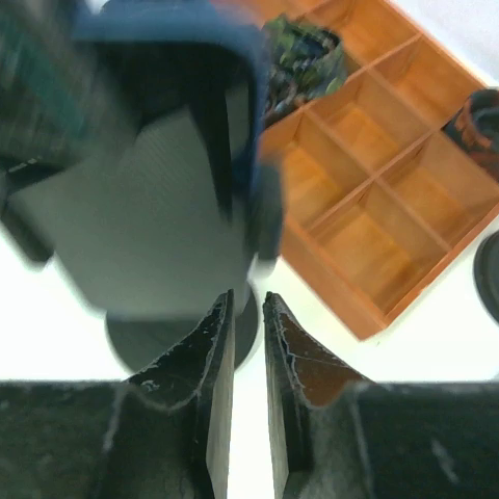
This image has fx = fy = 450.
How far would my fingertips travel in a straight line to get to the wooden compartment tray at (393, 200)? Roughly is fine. 25 centimeters
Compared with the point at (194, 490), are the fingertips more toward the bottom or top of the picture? top
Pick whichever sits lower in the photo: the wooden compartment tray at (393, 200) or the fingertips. the fingertips
